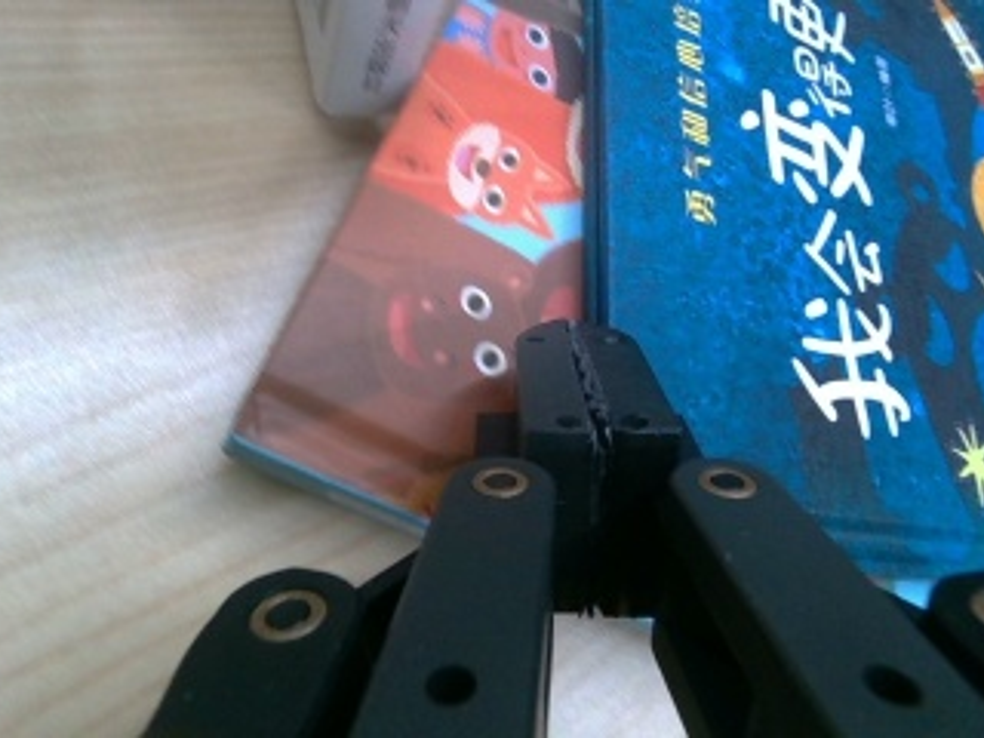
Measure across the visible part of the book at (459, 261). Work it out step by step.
True span: about 3.9 cm
Edge pixels: (351, 203), (559, 316)
Apparent span = sqrt((559 - 351)^2 + (316 - 203)^2) = 237 px
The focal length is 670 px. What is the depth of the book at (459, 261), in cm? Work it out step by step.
Distance = focal length * true span / apparent span = 670 * 3.9 / 237 = 11.0 cm
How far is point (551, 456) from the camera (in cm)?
7.7
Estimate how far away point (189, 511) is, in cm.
10.2
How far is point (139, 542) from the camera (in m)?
0.10
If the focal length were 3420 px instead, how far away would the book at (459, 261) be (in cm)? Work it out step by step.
Distance = focal length * true span / apparent span = 3420 * 3.9 / 237 = 56.3 cm
